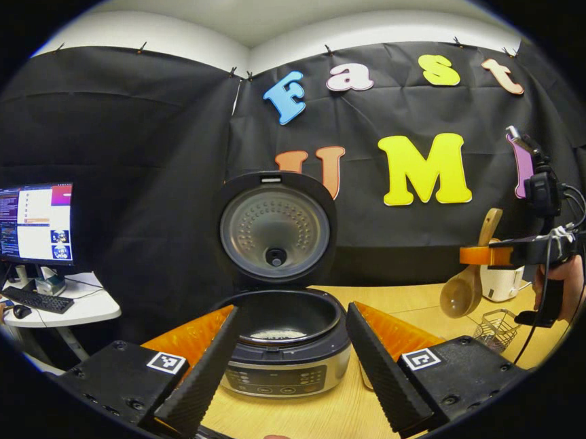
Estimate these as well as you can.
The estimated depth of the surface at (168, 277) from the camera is 831 mm.
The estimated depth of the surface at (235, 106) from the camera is 1104 mm.
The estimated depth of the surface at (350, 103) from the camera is 805 mm.
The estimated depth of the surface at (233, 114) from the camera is 1103 mm.
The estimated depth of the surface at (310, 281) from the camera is 412 mm.
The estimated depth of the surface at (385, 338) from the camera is 93 mm.
